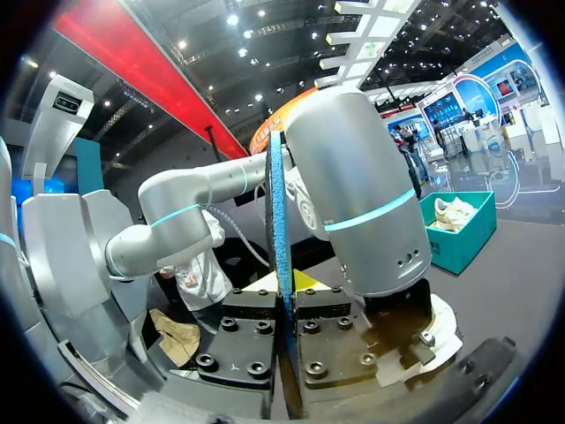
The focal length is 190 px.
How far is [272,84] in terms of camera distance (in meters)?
5.254

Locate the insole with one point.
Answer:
(280, 221)

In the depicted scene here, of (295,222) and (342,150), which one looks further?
(295,222)

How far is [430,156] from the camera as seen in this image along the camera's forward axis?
4.644 meters

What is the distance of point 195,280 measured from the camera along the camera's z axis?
3.376 ft

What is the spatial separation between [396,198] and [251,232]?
2.550m

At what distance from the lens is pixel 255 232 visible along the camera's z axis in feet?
8.488

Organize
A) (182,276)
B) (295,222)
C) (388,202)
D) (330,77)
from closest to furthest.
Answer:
(388,202), (182,276), (295,222), (330,77)

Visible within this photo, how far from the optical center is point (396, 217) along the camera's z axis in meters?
0.130

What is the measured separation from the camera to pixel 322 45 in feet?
13.580

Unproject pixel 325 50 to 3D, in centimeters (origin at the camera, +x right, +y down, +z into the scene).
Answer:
(121.3, -481.0, 436.3)

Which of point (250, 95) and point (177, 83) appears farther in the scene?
point (250, 95)

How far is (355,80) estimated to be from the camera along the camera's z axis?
540.5cm

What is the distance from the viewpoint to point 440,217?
0.589 metres

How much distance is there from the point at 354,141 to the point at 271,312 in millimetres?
127

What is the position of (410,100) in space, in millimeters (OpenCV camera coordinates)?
(5191, -4317, 5676)

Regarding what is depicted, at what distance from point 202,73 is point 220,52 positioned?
839mm

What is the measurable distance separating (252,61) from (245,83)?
0.852 m
